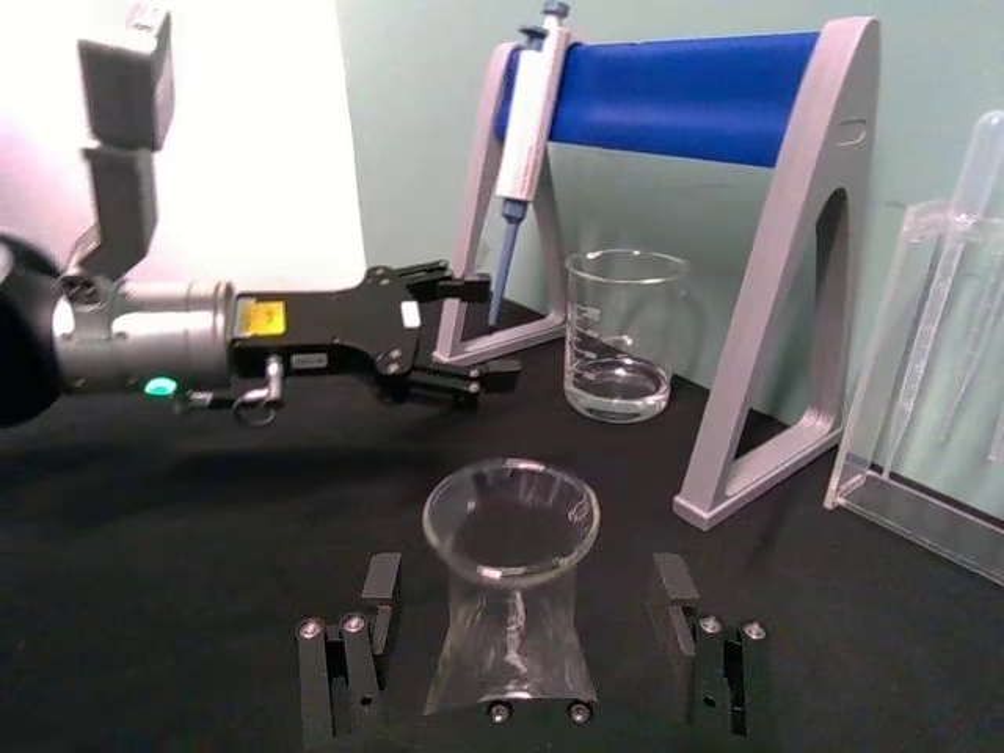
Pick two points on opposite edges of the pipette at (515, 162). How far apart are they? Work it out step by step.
Actual size ≈ 2.9 cm
Endpoints: (502, 160), (540, 167)
Apparent size = √((540 − 502)² + (167 − 160)²) = 39 px
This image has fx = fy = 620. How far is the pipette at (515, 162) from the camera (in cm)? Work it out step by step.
Depth = focal length × actual size / apparent size = 620 × 2.9 / 39 = 46.1 cm
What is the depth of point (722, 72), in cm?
35.2
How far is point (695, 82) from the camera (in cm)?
36.6
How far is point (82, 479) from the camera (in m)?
0.425
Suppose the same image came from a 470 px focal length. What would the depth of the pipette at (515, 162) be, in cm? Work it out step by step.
Depth = focal length × actual size / apparent size = 470 × 2.9 / 39 = 34.9 cm
